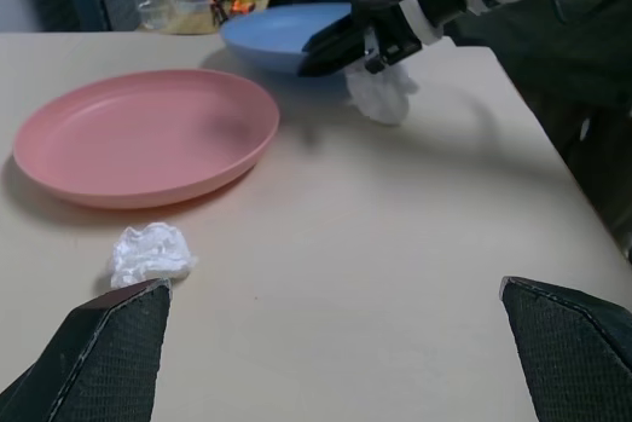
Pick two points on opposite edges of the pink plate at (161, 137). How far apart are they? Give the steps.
True size ≈ 19.0 cm
Edges: (15, 156), (279, 123)
Size in pixels = sqrt((279 - 15)^2 + (156 - 123)^2) = 266 px
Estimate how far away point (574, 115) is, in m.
0.83
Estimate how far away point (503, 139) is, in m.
0.39
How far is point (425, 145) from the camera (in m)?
0.38
